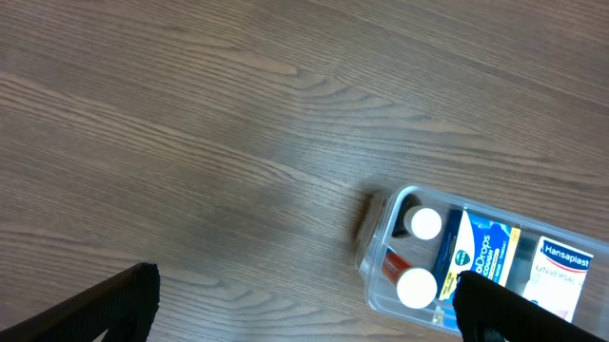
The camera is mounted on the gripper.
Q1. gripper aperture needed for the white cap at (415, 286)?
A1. 3.5 cm.

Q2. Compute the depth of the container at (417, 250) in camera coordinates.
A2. 40.5 cm.

